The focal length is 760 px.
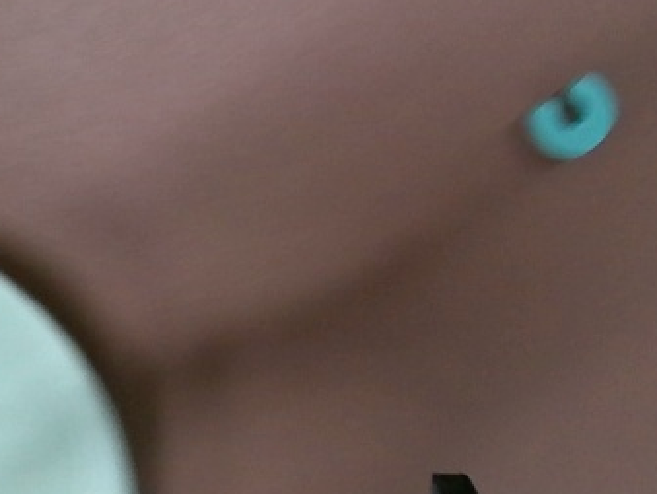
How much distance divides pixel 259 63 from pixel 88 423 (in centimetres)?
12.7

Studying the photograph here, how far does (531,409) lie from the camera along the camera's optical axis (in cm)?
27.5

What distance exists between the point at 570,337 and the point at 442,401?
0.05 metres

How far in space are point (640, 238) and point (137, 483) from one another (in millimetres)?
193

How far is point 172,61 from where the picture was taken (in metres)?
0.23

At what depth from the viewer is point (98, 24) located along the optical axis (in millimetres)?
227

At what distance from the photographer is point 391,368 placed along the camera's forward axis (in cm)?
26.5

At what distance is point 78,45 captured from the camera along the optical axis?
22.8 cm

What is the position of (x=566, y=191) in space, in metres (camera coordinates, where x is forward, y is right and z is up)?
(0.257, 0.078, 0.019)

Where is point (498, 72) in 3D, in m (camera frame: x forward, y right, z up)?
(0.245, 0.054, 0.056)

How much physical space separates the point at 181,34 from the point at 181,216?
59mm

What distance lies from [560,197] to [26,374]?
186 millimetres

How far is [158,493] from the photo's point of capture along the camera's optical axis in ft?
0.88

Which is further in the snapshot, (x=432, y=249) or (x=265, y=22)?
(x=432, y=249)

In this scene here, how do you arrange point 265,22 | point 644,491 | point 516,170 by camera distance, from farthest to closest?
point 644,491 → point 516,170 → point 265,22

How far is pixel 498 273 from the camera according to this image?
0.26m

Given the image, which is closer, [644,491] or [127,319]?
[127,319]

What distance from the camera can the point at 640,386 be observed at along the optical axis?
0.28 m

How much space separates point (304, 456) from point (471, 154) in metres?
0.12

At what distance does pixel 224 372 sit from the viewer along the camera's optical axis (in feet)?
0.85

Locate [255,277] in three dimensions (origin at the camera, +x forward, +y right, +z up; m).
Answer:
(0.252, -0.025, -0.010)

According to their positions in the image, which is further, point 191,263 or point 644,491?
point 644,491

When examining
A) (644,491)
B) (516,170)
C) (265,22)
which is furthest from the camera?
(644,491)
